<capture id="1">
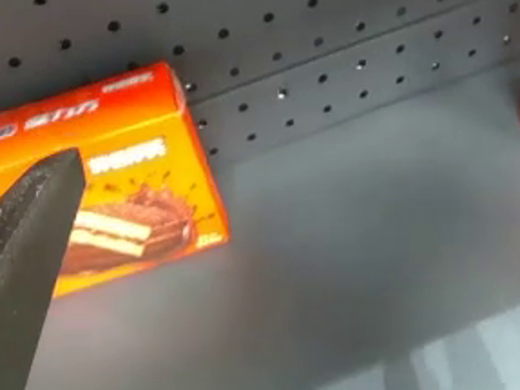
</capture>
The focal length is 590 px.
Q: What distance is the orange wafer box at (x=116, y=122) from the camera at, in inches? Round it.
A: 11 inches.
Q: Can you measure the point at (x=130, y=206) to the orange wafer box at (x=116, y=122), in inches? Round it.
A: 2 inches.
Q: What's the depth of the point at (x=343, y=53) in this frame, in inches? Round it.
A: 13 inches.
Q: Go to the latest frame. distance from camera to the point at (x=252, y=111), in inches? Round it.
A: 14 inches.
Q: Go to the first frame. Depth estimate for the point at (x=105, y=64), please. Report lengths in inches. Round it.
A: 12 inches.
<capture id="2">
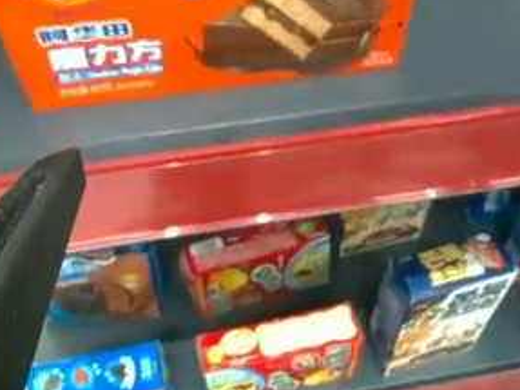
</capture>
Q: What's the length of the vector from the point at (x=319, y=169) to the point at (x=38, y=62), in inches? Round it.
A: 6 inches.
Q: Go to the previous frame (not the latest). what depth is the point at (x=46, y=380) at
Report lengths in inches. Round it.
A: 12 inches.
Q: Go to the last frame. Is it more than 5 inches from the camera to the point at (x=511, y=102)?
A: Yes.
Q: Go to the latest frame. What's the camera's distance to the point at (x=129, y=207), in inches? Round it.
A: 12 inches.
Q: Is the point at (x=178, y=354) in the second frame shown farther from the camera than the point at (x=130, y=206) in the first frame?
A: Yes.
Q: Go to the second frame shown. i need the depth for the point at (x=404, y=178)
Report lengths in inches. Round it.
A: 12 inches.
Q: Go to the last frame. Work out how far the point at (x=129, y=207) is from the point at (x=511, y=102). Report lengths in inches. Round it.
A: 8 inches.
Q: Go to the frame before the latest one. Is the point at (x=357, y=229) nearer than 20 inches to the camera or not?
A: Yes.
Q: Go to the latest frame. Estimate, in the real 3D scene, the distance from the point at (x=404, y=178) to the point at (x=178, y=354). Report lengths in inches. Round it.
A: 17 inches.
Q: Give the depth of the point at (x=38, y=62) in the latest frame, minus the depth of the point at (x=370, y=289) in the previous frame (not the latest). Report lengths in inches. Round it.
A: -2 inches.
